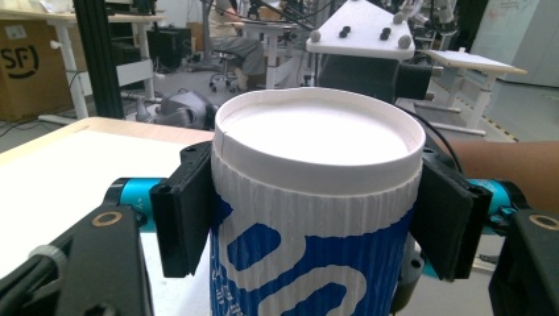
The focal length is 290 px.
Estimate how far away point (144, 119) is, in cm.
202.9
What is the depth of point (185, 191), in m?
0.074
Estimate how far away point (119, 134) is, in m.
0.536
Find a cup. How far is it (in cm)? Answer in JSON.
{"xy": [317, 217], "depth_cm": 6.9}
